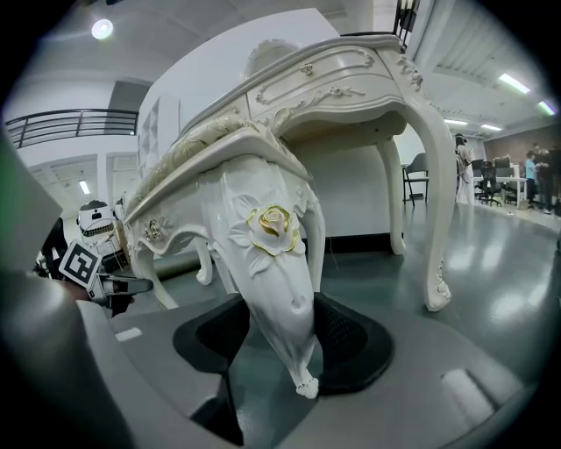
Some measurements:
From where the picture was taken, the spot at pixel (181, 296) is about 48 centimetres away.
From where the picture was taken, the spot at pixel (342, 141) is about 58 centimetres away.
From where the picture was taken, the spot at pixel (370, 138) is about 45 centimetres away.
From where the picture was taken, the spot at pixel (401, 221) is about 51 centimetres away.
